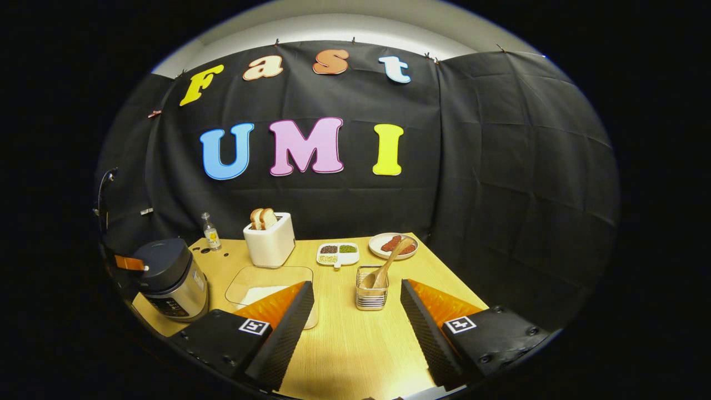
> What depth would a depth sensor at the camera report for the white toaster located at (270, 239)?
52.1 cm
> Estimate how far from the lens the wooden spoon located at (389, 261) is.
39.7 cm
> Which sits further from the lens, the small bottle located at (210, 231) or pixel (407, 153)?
pixel (407, 153)
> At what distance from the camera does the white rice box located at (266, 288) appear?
41.2 cm
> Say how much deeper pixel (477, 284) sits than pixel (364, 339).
50.4 cm
